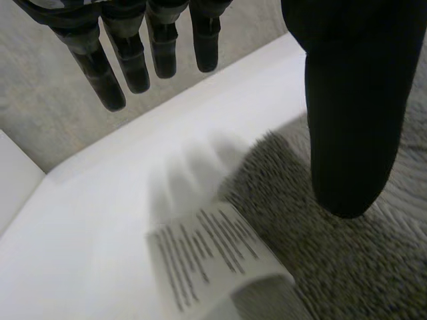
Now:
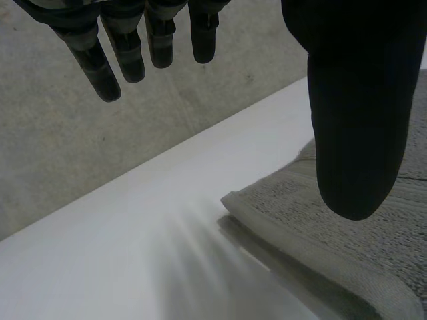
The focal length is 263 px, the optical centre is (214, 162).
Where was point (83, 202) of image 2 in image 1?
[150, 117]
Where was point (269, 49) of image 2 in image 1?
out of view
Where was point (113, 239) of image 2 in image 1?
[214, 148]
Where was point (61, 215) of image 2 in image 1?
[126, 131]
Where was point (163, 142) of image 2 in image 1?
[243, 43]
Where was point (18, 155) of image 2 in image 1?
[71, 57]
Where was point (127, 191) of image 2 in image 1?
[208, 99]
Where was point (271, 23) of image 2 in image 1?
out of view
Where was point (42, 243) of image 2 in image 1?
[111, 159]
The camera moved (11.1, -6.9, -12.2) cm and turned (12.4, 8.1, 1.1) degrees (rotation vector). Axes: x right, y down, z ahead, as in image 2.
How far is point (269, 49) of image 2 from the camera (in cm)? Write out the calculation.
In image 1: out of view, so can't triangulate
Depth ≈ 75.0 cm
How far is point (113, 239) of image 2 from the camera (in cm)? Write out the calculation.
In image 1: (214, 148)
Lens distortion: small
Corrected for the turn = (214, 148) rotated by (-12.4, -8.1, -1.1) degrees = (176, 206)
Disparity in x = 176 − 113 = 63 px
Pixels from centre = 176 − 214 = -38 px
Depth = (focal length × move right − pixels from centre × move ahead) / disparity = (263 × 11.1 − (-38) × (-12.2)) / 63 = (2919.3 − 463.6) / 63 = 2455.7 / 63 = 39.0 cm
